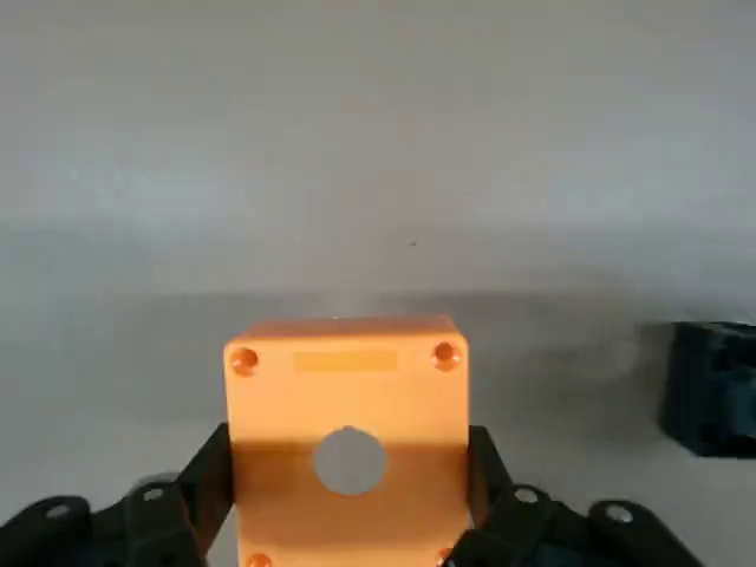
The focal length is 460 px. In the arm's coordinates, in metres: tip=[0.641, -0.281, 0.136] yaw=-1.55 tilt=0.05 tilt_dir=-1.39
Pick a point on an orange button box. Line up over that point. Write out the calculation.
Orange button box: pixel (347, 390)
Where the gripper would land: (359, 345)
Gap right in the image ≈ -0.002 m
Gap up in the image ≈ 0.024 m, after correcting for the viewing angle (in raw pixels, the point is below the landing spot)
Image right, in the arm's axes = (cos(yaw), sin(yaw)) = (cos(-1.55), sin(-1.55)) = (0.021, -1.000)
Image up, in the arm's axes = (-sin(yaw), cos(yaw)) = (1.000, 0.021)
Move = gap right · image right + gap up · image up = -0.002 · (0.021, -1.000) + 0.024 · (1.000, 0.021) = (0.024, 0.003) m
New position = tip + move = (0.641, -0.281) + (0.024, 0.003) = (0.665, -0.278) m
Length of the move = √(0.024² + 0.003²) = 0.024 m
Lined up to begin with (within 0.02 m)? 0.024 ≥ 0.02, so no
